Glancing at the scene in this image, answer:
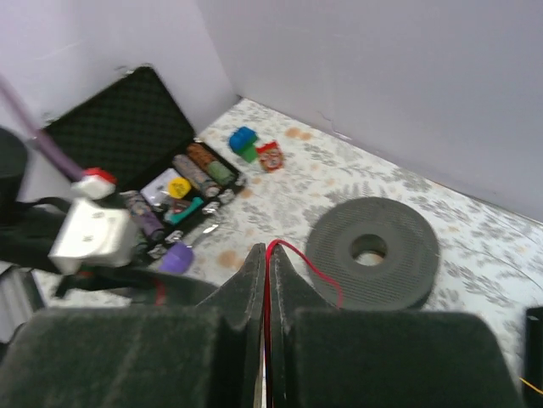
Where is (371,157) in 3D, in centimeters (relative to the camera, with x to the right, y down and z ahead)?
(20.9, -10.5, 70.1)

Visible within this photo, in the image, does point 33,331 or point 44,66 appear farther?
point 44,66

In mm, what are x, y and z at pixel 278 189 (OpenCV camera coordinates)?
(15, -38, 717)

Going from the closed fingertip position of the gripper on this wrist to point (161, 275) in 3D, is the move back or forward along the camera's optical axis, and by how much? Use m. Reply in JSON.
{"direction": "forward", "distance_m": 0.229}

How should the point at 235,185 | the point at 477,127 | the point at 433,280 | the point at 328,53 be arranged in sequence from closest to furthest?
1. the point at 433,280
2. the point at 477,127
3. the point at 328,53
4. the point at 235,185

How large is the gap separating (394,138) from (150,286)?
51.5 centimetres

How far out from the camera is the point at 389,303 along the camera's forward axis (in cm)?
45.0

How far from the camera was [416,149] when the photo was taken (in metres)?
0.626

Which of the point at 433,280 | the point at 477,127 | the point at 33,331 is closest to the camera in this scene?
the point at 33,331

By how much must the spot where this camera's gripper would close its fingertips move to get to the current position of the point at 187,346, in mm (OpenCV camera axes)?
(-7, -6, -117)

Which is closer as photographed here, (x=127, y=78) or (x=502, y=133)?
(x=502, y=133)

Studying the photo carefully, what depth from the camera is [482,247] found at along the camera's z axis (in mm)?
525

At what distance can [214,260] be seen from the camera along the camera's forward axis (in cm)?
65.3

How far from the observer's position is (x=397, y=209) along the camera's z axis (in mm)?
533

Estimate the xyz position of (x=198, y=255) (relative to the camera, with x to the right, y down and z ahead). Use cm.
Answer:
(-14.8, 9.6, 67.1)

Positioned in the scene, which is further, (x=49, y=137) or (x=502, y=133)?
(x=49, y=137)

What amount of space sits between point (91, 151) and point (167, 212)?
21.7cm

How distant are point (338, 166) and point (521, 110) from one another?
33.4 cm

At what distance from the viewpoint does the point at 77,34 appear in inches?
26.54

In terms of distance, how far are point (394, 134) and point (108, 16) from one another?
0.642m

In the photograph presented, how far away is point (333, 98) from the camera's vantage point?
2.292 feet

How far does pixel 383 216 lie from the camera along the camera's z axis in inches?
20.96

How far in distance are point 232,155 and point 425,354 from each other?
2.673ft

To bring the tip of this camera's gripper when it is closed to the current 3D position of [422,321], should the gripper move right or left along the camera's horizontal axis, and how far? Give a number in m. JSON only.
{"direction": "right", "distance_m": 0.017}

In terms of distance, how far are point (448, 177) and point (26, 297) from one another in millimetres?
919

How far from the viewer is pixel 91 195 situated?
0.256 m

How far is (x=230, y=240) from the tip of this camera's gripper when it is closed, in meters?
0.530
